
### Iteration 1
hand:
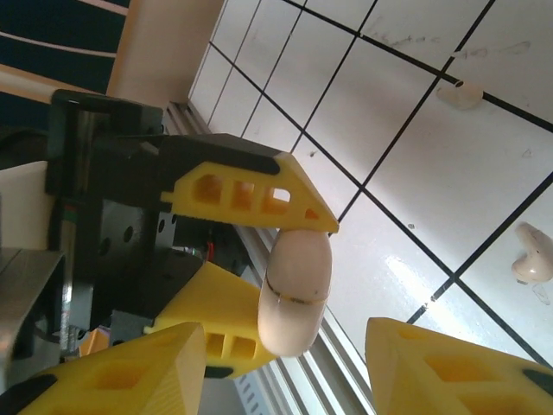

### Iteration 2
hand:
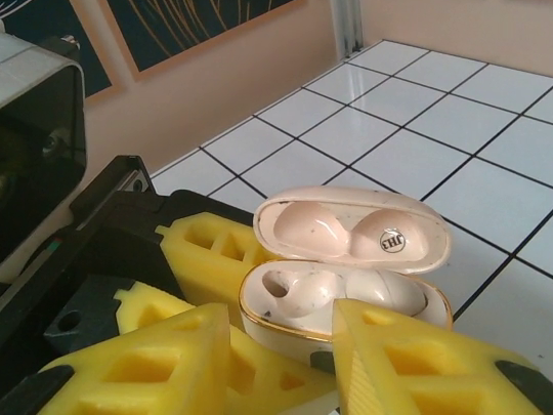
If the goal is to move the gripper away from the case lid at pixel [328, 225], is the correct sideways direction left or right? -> Left.
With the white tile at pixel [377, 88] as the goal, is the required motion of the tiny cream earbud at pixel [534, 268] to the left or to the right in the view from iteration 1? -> Left.
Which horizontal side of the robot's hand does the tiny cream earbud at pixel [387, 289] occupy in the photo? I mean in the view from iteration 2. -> Right.
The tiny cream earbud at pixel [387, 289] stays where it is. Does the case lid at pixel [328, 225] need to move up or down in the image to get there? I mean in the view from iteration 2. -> Down.
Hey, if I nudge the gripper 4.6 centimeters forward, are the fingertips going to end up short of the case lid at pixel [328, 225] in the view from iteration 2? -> No.
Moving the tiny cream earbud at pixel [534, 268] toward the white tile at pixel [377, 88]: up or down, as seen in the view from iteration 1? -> Up.
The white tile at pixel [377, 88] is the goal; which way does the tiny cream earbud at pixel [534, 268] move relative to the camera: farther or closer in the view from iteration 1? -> Farther.
